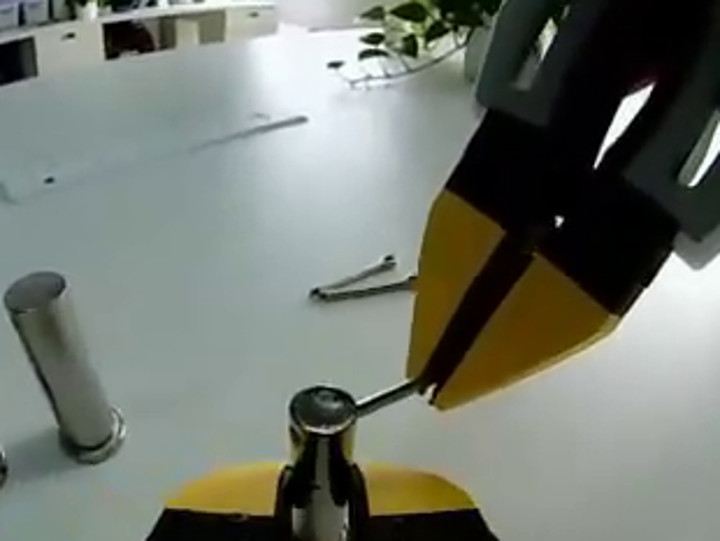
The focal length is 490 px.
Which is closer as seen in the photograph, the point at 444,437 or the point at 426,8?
the point at 444,437

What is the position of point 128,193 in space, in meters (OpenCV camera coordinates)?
(-0.160, -0.053, 0.313)

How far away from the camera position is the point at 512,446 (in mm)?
164

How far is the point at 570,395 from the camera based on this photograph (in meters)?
0.186

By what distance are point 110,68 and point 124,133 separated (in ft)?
1.446

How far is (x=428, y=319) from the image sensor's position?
0.115 metres

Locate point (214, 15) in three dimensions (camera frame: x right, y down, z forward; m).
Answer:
(-0.930, -1.692, 2.842)

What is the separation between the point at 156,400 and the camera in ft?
0.553

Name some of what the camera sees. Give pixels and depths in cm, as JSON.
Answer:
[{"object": "loose cotter pin", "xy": [354, 289], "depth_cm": 23.9}, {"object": "short upright metal pin", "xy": [319, 460], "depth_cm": 9.8}]

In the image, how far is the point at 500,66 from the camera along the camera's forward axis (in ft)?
0.343

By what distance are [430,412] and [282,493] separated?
9.7cm

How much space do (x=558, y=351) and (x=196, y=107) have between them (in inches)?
19.97

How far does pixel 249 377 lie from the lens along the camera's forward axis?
0.184 m

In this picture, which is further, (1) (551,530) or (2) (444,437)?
(2) (444,437)

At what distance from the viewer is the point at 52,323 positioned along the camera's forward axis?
0.374 ft

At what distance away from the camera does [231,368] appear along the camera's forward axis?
0.188 metres

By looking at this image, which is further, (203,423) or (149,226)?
(149,226)

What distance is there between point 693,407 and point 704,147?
0.156 m
